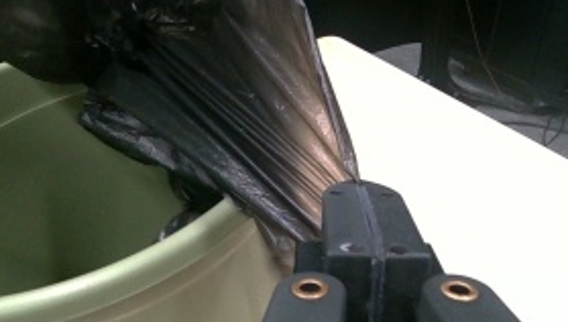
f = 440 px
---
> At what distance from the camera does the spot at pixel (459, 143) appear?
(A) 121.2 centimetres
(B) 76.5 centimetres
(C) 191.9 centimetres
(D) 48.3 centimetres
D
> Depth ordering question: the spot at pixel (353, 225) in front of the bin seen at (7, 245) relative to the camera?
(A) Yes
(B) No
A
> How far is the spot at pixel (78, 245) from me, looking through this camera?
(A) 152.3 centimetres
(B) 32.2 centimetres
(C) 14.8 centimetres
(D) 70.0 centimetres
B
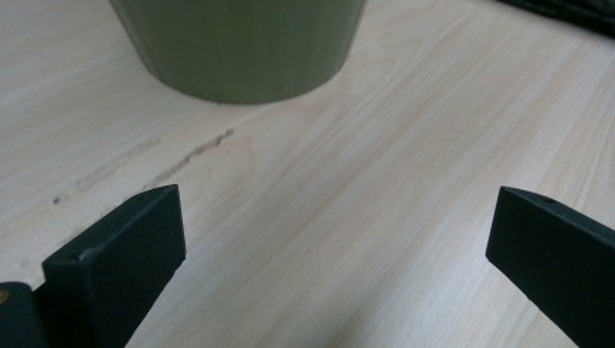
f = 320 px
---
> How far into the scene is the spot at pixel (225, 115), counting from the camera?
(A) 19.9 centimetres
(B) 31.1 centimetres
A
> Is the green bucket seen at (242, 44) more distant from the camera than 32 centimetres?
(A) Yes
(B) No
B
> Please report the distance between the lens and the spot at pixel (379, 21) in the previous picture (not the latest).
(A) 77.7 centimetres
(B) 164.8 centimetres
B
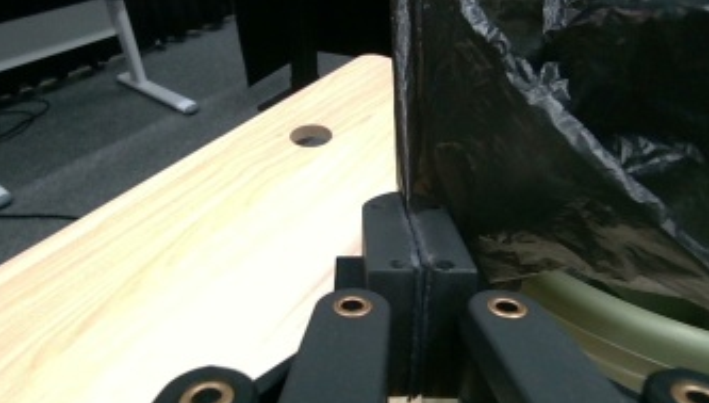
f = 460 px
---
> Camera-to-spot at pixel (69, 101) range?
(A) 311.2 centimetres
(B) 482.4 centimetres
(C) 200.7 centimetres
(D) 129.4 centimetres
C
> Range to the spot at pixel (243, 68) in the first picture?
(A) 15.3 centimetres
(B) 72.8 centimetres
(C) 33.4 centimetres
A
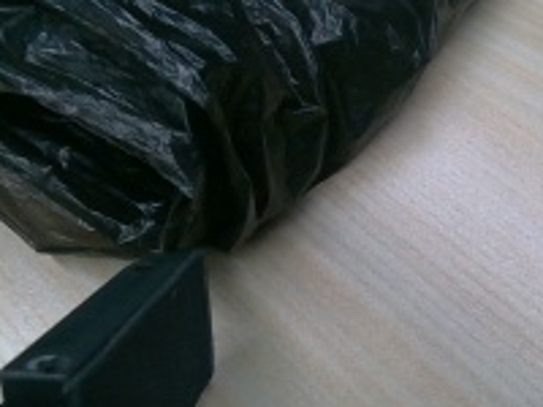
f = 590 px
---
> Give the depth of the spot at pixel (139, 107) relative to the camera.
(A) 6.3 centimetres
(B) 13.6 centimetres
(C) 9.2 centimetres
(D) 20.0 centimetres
C
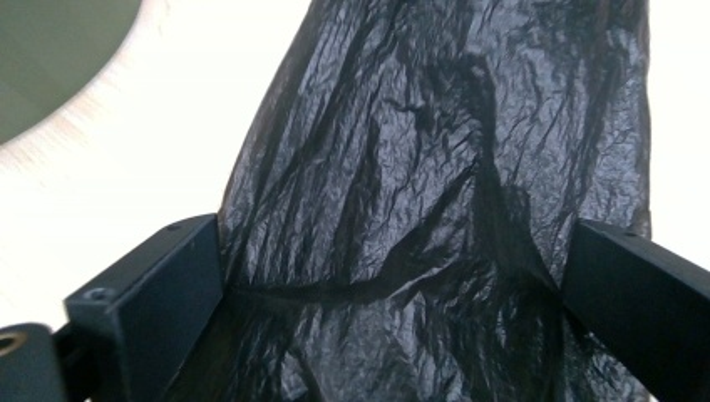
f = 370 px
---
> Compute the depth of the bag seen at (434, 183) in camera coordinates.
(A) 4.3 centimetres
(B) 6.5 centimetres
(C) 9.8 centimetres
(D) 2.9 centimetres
C
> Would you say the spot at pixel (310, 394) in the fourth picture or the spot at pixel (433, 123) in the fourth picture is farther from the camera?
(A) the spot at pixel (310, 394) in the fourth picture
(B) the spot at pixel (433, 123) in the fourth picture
B
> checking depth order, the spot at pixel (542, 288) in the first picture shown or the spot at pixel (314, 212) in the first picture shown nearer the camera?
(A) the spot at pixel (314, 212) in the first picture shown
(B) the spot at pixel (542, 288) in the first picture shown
A
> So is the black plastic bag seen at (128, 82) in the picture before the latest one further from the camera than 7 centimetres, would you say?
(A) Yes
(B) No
A
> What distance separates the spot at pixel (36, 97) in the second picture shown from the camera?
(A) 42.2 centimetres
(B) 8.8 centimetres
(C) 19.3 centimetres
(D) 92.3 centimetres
C
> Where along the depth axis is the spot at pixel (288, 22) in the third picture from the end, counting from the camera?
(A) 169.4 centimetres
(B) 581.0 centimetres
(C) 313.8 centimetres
A
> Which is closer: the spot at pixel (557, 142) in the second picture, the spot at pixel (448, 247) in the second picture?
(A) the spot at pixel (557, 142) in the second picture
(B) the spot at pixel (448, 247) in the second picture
B
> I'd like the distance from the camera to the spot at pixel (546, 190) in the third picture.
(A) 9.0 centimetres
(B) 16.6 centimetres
A
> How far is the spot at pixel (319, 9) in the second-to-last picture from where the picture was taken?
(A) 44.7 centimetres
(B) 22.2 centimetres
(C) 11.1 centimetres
C
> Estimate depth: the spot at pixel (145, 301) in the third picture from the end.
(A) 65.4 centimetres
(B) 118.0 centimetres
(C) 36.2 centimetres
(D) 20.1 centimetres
C
